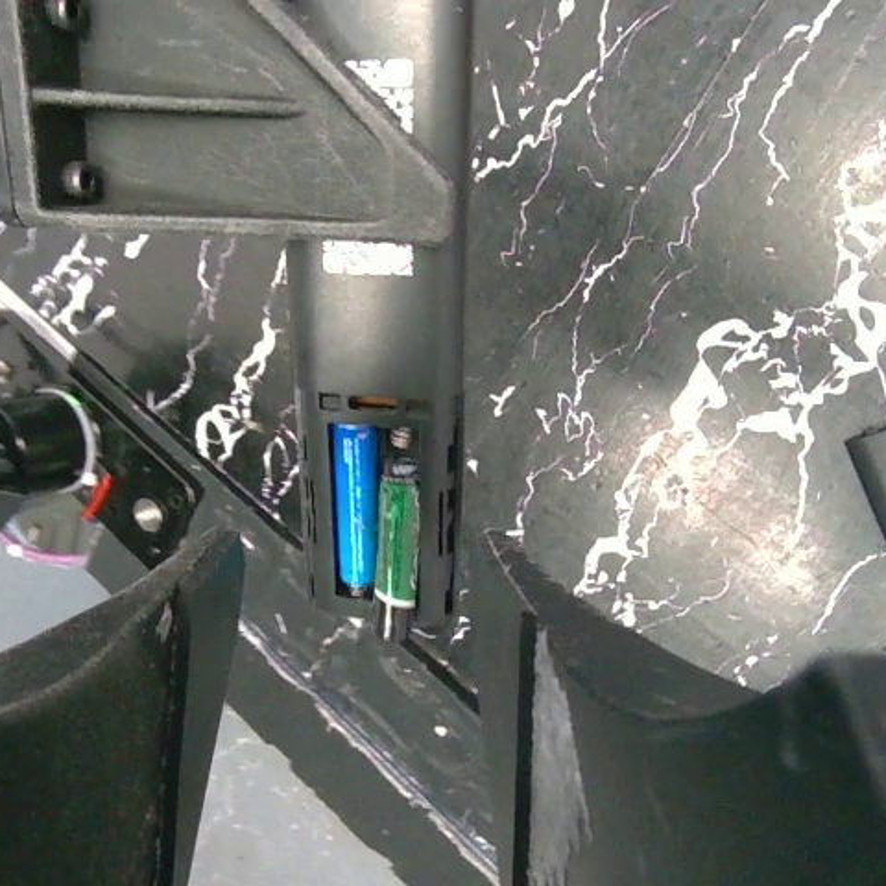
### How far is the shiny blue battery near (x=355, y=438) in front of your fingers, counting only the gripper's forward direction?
3 centimetres

